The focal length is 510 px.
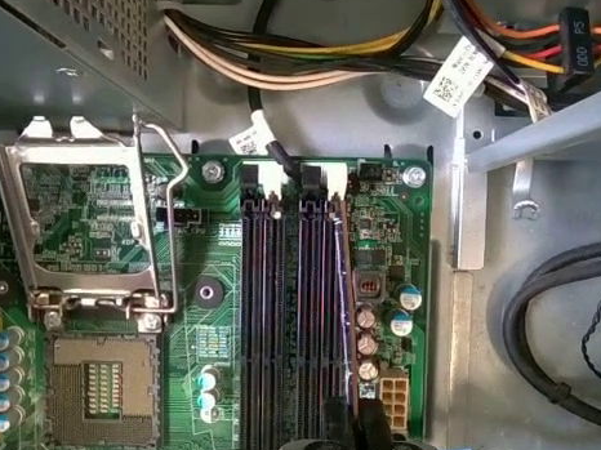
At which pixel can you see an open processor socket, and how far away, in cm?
[101,384], 18.5 cm

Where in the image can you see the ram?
(347, 288)

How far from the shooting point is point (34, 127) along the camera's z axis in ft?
0.52

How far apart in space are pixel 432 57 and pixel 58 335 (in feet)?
0.55

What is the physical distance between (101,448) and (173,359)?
43 mm

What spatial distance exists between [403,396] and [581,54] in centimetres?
12.5

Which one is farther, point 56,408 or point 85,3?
point 56,408

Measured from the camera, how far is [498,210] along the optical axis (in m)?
0.20

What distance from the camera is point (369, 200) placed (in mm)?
183

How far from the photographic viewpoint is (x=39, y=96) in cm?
14.0

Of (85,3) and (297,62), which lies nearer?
(85,3)

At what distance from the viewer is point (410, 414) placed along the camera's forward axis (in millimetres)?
183

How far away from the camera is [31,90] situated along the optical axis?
135 mm

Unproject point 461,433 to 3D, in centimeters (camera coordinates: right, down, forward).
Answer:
(6.4, 8.3, 19.6)

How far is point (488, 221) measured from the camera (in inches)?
7.71

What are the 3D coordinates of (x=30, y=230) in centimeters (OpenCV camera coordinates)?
(-9.0, 0.2, 17.3)

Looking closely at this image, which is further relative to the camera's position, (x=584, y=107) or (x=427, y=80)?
(x=427, y=80)

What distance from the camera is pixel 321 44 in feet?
0.63

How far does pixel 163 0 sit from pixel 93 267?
9.4 centimetres
